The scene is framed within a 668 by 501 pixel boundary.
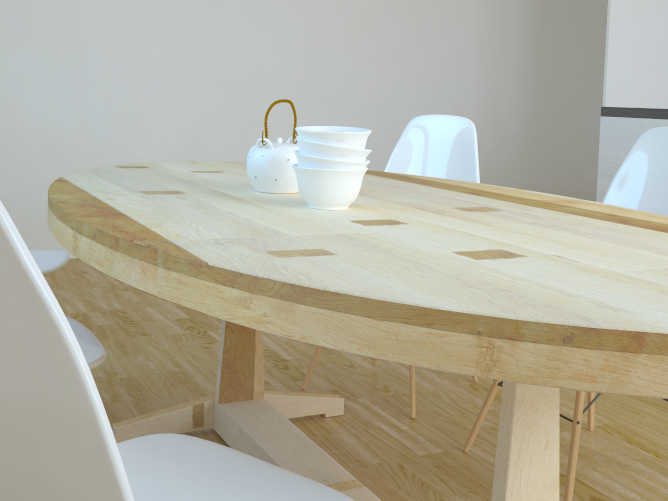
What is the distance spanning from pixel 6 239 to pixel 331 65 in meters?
4.93

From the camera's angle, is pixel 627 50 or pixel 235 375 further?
pixel 627 50

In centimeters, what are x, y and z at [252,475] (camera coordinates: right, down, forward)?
(-10, 28, 116)

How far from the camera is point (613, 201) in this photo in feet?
8.26

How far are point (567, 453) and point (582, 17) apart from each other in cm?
452

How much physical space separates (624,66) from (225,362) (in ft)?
10.6

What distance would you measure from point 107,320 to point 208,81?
193cm

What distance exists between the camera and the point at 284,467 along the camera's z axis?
2102 mm

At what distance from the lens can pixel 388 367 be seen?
3206mm

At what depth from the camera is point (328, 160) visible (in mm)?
1671

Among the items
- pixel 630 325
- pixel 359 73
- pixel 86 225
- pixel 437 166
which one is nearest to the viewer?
pixel 630 325

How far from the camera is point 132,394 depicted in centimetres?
283

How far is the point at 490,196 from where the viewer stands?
2.09 meters

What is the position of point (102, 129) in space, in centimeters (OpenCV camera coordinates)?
(-130, -68, 491)

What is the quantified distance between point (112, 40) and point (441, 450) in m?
3.29

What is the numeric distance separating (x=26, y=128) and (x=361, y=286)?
412cm

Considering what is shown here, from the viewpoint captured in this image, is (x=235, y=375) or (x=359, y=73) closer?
(x=235, y=375)

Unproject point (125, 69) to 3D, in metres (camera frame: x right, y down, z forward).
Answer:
(-1.18, -1.02, 4.90)

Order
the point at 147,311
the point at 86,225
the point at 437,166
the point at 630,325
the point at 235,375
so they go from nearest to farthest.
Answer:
the point at 630,325 → the point at 86,225 → the point at 235,375 → the point at 437,166 → the point at 147,311

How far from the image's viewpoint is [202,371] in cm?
308

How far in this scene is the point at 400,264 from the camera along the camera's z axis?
46.8 inches

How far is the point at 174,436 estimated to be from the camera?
1.24 meters

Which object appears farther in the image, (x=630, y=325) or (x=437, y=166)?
(x=437, y=166)
